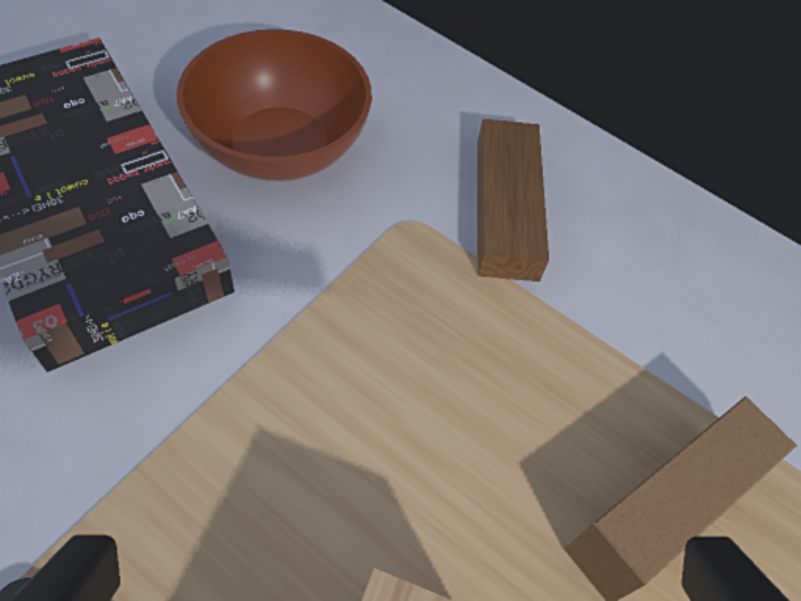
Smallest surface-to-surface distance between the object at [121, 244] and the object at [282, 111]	1.4 cm
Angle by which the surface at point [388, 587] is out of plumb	90 deg
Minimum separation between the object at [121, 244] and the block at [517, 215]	11.1 cm
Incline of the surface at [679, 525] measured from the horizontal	0 deg
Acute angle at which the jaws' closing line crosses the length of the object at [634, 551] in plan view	37 deg
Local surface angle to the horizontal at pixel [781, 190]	90 deg
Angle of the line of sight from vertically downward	33 deg
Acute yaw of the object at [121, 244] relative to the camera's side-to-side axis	59 deg
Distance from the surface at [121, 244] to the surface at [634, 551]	22.7 cm
